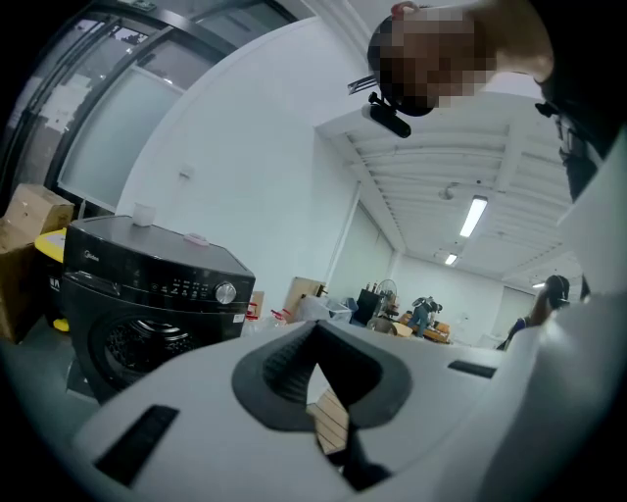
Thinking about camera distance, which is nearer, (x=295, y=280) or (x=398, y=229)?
(x=295, y=280)

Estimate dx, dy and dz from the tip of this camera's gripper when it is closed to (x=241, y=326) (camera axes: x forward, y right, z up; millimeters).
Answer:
(349, -267, -218)

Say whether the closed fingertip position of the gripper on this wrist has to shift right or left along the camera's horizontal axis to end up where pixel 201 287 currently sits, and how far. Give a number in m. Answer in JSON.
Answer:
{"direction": "left", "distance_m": 0.316}

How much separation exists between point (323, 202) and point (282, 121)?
987 millimetres

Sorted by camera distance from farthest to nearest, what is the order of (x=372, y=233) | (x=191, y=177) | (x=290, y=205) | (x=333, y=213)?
(x=372, y=233) > (x=333, y=213) > (x=290, y=205) > (x=191, y=177)

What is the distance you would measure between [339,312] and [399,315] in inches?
175.35

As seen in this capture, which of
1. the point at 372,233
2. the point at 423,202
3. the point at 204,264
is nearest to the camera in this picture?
the point at 204,264

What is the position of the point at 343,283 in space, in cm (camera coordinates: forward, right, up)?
(274.0, 54.5, -65.2)

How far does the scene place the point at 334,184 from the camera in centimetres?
182.3

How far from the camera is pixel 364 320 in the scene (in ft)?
8.285

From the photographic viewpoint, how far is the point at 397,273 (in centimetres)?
509.8

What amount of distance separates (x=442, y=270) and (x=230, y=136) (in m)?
6.273

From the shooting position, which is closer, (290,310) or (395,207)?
(290,310)

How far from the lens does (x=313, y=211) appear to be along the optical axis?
5.476 feet

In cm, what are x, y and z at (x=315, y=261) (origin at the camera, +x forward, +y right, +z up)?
(188.8, 1.6, -15.1)

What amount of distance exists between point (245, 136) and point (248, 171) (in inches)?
11.48

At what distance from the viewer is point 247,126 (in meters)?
0.938

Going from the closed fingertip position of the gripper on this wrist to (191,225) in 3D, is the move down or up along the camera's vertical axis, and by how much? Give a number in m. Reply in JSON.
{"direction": "up", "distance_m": 0.228}

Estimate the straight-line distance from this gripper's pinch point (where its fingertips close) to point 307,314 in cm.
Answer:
170.3

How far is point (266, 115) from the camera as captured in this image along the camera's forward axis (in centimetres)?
100.6

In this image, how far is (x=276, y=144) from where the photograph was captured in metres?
1.161

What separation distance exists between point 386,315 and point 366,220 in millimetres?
3676

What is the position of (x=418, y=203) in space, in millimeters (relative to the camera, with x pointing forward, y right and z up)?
(2318, 1903, 845)

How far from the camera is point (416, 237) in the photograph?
3.755 metres

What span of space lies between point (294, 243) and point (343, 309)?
1.057 meters

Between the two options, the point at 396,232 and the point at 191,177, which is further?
the point at 396,232

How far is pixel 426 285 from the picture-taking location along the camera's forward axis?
4379 mm
